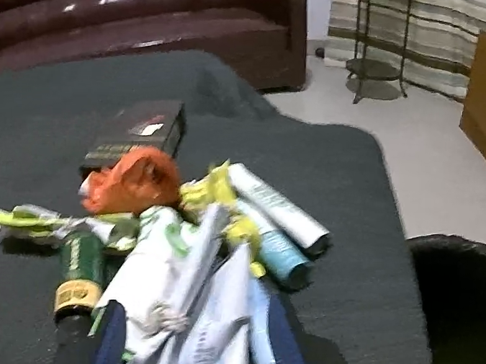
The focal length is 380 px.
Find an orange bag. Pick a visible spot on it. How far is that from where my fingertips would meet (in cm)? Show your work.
Where the fingertips would meet: at (199, 321), depth: about 12.9 cm
Orange bag: at (135, 176), depth: about 20.6 cm
Ahead = object depth - fingertip depth = 20.6 - 12.9 = 7.7 cm
Right of the fingertips: about -3.5 cm
Down from the fingertips: about -5.8 cm
Straight-line distance = sqrt(ahead^2 + right^2 + down^2) = sqrt(7.7^2 + (-3.5)^2 + (-5.8)^2) = 10.3 cm
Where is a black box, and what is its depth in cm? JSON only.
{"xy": [138, 133], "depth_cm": 26.4}
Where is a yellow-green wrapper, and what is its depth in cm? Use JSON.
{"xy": [29, 223], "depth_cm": 21.0}
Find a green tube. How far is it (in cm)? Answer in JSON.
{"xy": [79, 268], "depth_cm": 17.9}
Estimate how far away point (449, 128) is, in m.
1.408
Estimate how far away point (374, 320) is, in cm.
16.0
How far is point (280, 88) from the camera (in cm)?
177.0
